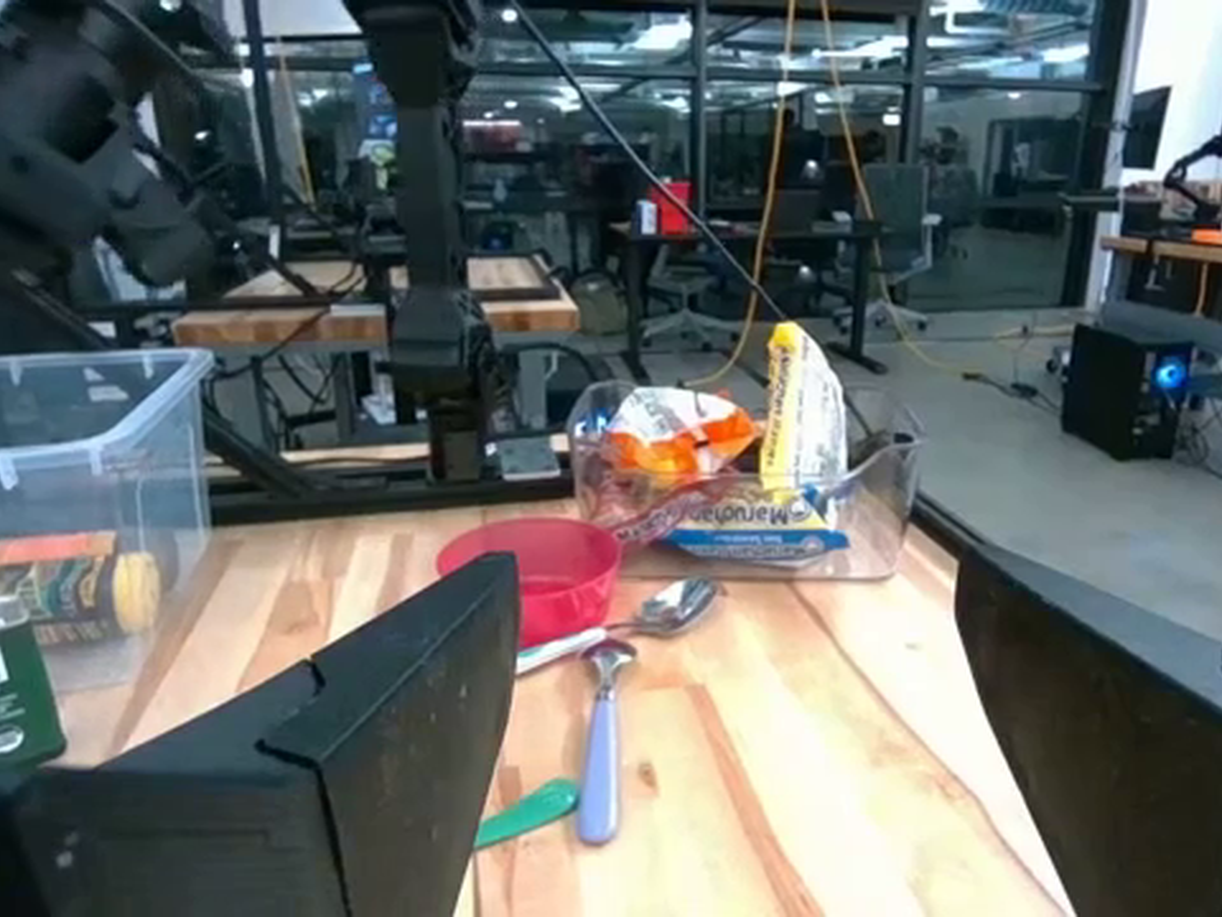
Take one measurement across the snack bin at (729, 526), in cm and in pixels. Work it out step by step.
Real span ≈ 24.9 cm
Opposite edges: (575, 479), (913, 487)
Apparent span = √((913 - 575)² + (487 - 479)²) = 338 px
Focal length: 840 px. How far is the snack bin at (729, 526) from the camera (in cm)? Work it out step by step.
Distance from the camera = focal length × real span / apparent span = 840 × 24.9 / 338 = 61.9 cm
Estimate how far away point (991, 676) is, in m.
0.097
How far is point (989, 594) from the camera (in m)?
0.098
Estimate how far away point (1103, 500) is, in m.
2.869
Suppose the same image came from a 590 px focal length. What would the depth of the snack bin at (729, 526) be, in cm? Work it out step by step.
Distance from the camera = focal length × real span / apparent span = 590 × 24.9 / 338 = 43.5 cm
